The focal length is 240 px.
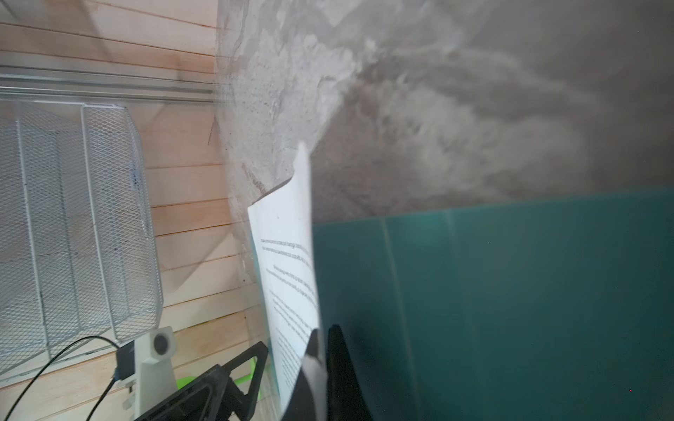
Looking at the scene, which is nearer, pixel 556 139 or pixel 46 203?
pixel 556 139

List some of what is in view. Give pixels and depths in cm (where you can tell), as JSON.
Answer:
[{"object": "teal folder", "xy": [511, 291], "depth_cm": 4.2}, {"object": "printed white sheet", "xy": [288, 262]}, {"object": "marble worktop", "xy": [437, 91], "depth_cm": 5.1}]

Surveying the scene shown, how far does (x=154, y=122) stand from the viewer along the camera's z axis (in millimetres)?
477

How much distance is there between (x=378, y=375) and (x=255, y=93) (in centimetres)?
18.2

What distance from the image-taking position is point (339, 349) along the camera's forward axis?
78mm

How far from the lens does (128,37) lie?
35.6cm

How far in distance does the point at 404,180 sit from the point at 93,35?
508 millimetres

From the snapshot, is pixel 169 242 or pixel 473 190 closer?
pixel 473 190

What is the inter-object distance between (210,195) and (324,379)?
51.6 cm

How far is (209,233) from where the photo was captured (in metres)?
0.514

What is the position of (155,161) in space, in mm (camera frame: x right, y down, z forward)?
(-331, -86, 476)

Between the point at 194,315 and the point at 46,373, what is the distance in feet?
0.754

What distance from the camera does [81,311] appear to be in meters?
0.390

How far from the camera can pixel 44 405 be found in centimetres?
39.3

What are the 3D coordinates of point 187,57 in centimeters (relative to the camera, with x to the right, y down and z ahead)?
(-23.2, -24.6, 41.4)

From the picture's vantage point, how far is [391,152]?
6.5cm

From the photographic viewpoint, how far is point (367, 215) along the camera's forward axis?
3.06 inches

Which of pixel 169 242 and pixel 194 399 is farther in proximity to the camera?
pixel 169 242
